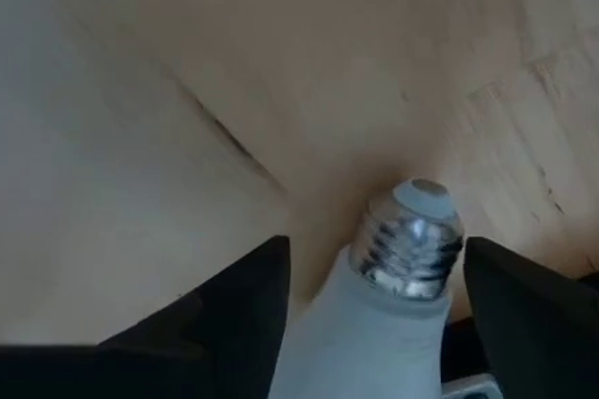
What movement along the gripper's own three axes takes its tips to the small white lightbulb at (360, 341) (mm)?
Your fingertips get to the small white lightbulb at (360, 341) if you move the hand 4 mm left, 32 mm down and 4 mm forward.
